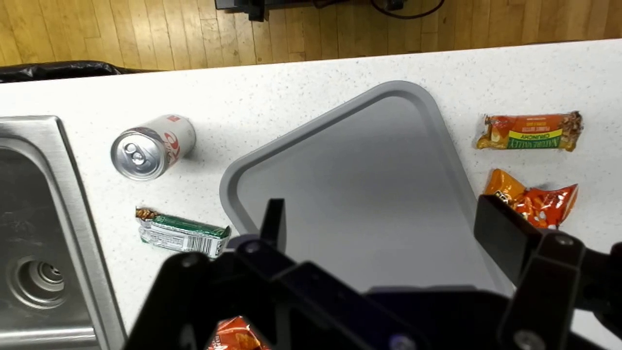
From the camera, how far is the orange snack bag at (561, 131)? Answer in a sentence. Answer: The estimated depth of the orange snack bag at (561, 131) from the camera is 44.0cm.
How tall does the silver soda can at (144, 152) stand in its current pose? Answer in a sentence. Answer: In this pose, the height of the silver soda can at (144, 152) is 10.6cm.
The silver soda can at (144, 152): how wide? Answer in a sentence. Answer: The span of the silver soda can at (144, 152) from edge to edge is 5.2cm.
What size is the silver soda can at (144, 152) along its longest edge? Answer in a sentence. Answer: Measured along its longest side, the silver soda can at (144, 152) is about 10.3cm.
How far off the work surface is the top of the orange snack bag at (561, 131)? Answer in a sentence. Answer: Measured up from the work surface, the highest point of the orange snack bag at (561, 131) is at 2.7cm.
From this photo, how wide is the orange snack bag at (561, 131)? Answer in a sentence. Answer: A gripper closing on the orange snack bag at (561, 131) needs an opening of about 4.1cm.
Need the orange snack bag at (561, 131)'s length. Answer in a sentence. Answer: In real life, the orange snack bag at (561, 131) is about 11.9cm long.
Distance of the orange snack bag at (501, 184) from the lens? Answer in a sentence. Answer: Relative to the camera, the orange snack bag at (501, 184) sits at a depth of 46.4cm.
